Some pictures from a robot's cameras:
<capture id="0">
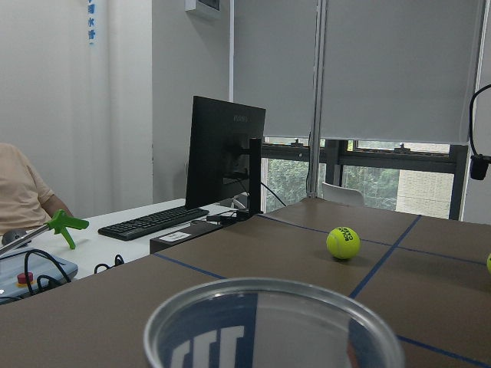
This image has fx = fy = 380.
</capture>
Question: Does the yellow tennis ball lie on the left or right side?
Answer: right

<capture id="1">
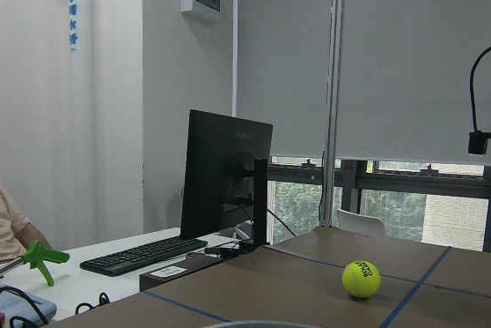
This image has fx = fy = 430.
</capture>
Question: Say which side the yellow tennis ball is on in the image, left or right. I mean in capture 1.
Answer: right

